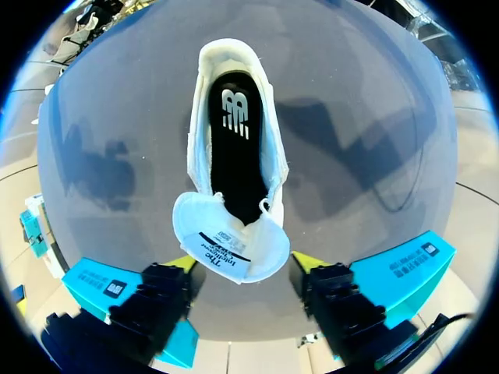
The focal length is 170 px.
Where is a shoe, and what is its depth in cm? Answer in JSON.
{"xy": [228, 117], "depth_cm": 17.2}
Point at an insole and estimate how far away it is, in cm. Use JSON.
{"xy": [235, 100], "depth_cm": 16.3}
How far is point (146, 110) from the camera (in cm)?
20.3
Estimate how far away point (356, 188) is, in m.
0.232
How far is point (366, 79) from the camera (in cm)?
18.0
